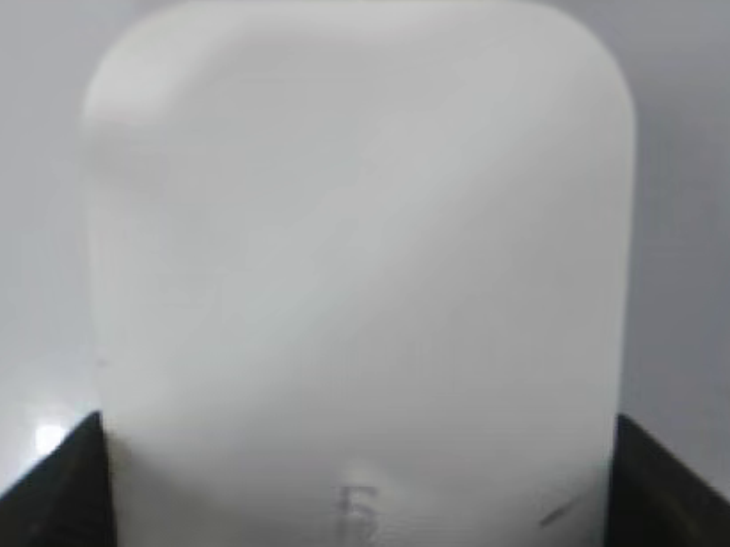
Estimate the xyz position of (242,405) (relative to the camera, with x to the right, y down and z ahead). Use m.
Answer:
(-0.015, 0.016, 0.104)

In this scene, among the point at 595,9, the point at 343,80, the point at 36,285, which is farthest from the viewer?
the point at 36,285

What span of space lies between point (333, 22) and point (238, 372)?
4.1 cm

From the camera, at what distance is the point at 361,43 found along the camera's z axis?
9.3 centimetres

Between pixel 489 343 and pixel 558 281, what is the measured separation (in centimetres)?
1.1

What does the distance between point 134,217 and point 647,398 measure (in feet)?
0.423

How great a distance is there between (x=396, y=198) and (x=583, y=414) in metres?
0.034

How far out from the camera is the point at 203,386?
0.341 feet

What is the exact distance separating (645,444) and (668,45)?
0.313 ft

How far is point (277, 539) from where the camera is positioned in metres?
0.109

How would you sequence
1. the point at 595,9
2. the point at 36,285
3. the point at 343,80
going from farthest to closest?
the point at 36,285 > the point at 595,9 > the point at 343,80

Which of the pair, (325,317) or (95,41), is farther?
(95,41)

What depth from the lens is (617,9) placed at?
0.169 m

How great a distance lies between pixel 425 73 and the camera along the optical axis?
0.093 meters

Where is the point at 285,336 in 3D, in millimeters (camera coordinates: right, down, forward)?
(-9, 7, 101)

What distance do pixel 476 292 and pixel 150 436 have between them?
44 mm

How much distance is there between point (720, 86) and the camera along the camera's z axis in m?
0.171

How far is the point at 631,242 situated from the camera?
0.589 feet

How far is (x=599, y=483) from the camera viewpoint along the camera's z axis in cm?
10.3

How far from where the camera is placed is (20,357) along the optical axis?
19.7 centimetres

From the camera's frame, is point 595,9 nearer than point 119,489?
No

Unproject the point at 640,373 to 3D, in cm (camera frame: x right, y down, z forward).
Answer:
(5.9, 2.2, 18.7)

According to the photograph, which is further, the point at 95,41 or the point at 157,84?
the point at 95,41
